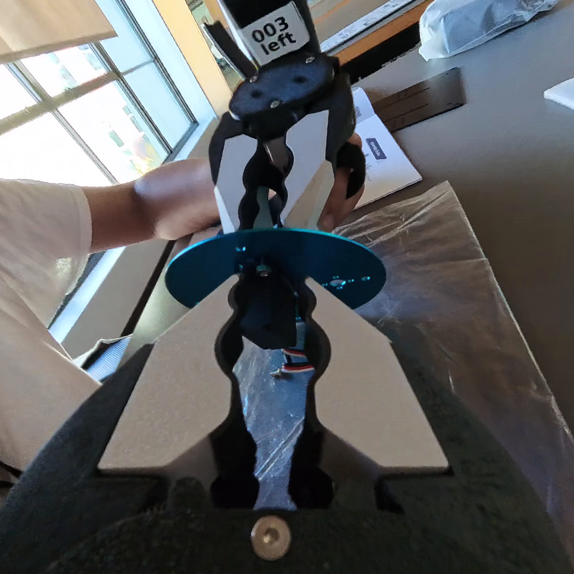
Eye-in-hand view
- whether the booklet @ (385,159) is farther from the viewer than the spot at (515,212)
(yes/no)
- Yes.
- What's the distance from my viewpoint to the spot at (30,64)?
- Looks like 2.389 m.
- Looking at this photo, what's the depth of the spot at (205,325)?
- 0.100 m, roughly.
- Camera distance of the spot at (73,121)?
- Looks like 2.628 m.
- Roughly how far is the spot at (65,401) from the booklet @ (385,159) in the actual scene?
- It's about 0.446 m.
